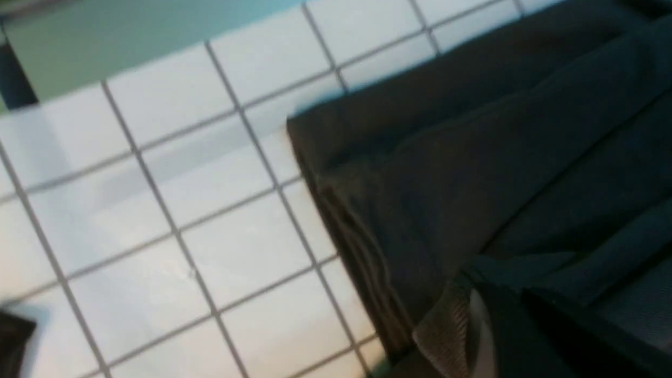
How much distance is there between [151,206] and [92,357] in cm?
6.5

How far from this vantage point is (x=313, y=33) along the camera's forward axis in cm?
22.0

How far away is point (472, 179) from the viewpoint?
0.722 ft

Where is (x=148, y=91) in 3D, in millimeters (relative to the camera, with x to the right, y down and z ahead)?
(-81, -42, 211)

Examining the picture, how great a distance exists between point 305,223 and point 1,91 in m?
0.14

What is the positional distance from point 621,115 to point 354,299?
0.15 metres

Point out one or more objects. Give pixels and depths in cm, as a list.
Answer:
- tablecloth [433,158]: 21.7 cm
- pinched fabric [499,171]: 22.2 cm

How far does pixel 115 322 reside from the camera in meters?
0.20

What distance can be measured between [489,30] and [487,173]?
0.07 metres

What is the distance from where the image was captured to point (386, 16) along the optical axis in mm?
225

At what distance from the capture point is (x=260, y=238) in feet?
0.69

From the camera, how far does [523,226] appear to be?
0.22 meters

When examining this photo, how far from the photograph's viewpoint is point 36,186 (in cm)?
20.1

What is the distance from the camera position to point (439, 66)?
0.735 ft

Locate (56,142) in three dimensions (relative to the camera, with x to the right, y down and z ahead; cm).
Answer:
(-11.7, -2.0, 20.5)
